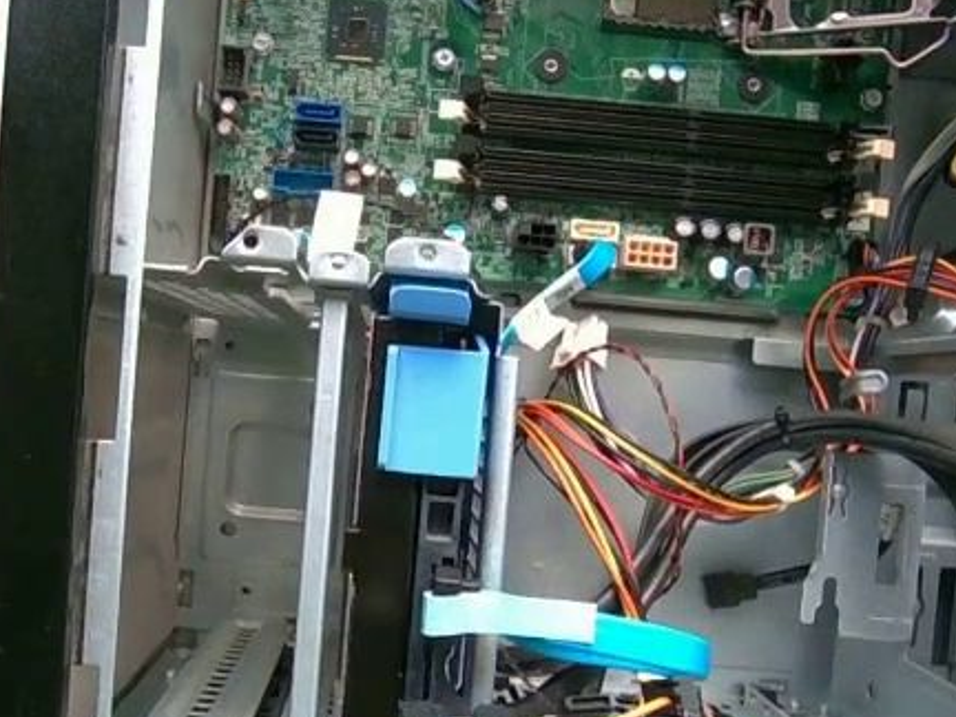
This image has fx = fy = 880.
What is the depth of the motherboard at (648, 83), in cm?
31.7
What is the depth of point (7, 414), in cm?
16.2
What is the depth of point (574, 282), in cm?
26.8
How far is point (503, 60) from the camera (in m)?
0.316
